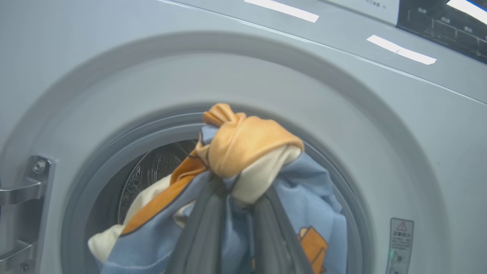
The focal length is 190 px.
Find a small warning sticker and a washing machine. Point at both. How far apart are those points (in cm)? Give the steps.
Small warning sticker: at (400, 240), depth ≈ 17.2 cm
Washing machine: at (342, 114), depth ≈ 16.3 cm
Difference in the image plane ≈ 13.7 cm
Depth difference = 17.2 − 16.3 = 0.9 cm
Total distance = √(difference in the image plane² + depth difference²) = √(13.7² + 0.9²) = 13.7 cm
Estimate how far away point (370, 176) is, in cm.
16.7
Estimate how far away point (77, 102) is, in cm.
16.8
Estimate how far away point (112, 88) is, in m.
0.169
